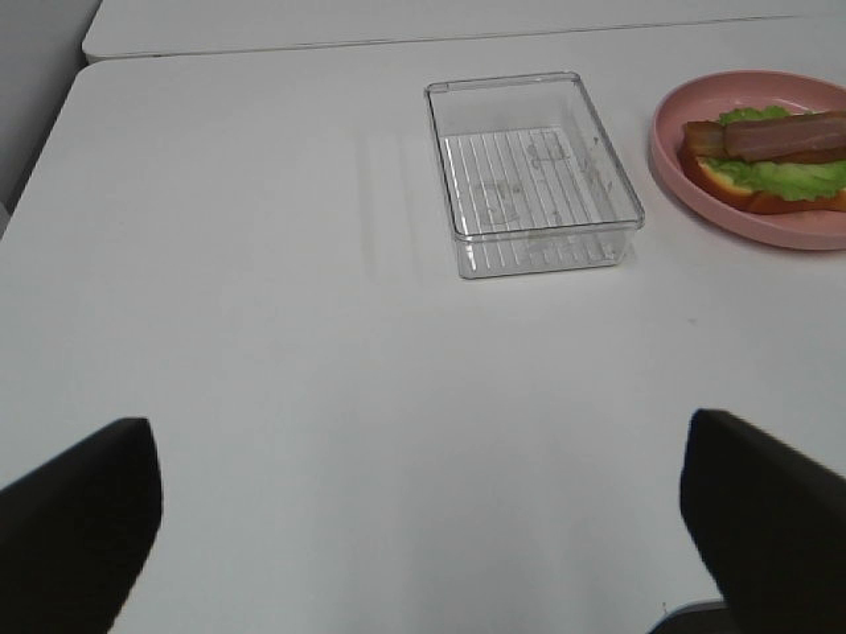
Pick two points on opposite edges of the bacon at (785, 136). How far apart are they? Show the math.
True span ≈ 3.0 cm
Edge pixels: (784, 118), (787, 155)
Span in pixels = sqrt((787 - 784)^2 + (155 - 118)^2) = 37 px
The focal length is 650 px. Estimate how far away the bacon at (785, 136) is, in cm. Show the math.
Distance = focal length * true span / span in pixels = 650 * 3.0 / 37 = 52.7 cm
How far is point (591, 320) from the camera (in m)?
0.45
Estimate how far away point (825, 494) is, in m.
0.09
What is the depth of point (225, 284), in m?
0.48
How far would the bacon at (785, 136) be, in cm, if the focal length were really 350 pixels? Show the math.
Distance = focal length * true span / span in pixels = 350 * 3.0 / 37 = 28.4 cm
